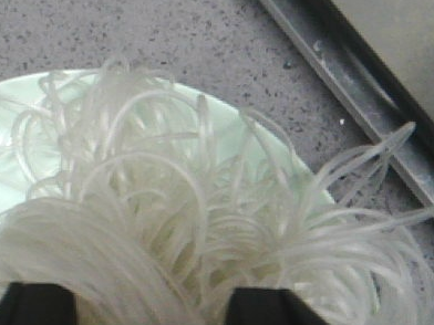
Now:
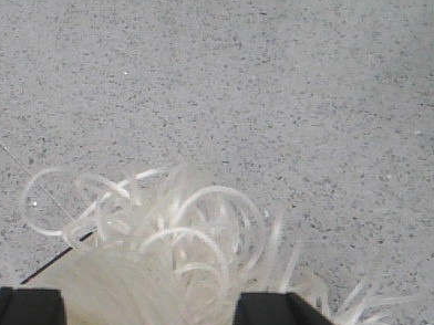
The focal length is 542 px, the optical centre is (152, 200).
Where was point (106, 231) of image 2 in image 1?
moved
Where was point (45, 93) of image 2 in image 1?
out of view
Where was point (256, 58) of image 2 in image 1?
out of view
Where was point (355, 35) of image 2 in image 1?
out of view
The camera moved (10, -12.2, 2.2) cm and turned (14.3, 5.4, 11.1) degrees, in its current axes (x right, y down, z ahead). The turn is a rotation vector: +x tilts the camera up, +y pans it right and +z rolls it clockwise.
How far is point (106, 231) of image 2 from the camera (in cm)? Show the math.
Same point in image 1: it moved, so can't triangulate
Depth by eye: about 16.0 cm
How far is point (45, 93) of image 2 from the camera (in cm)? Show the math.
Same point in image 1: out of view, so can't triangulate
Depth by eye: about 33.7 cm
